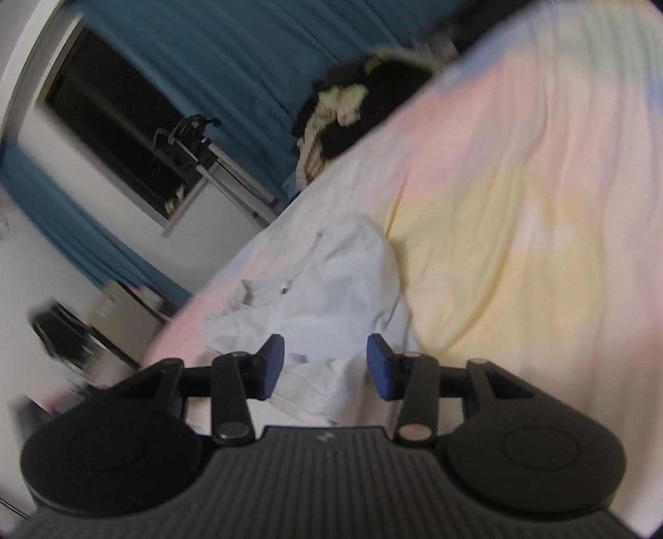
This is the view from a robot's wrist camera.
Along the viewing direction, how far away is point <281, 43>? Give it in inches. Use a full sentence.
Measured from the camera, point <281, 43> is 47.6 inches away.
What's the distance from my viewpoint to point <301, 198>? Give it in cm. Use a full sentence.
The range from the camera to point <301, 198> is 62.7 centimeters.
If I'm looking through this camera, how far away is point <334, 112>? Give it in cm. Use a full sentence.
The distance from the camera to point <334, 112> is 111.8 centimeters.
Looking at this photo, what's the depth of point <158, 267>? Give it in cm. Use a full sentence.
The distance from the camera to point <158, 267> is 188.5 centimeters.
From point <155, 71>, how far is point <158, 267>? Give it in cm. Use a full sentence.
Point <155, 71> and point <158, 267> are 125.7 centimeters apart.
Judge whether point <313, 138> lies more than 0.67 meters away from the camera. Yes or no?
Yes.
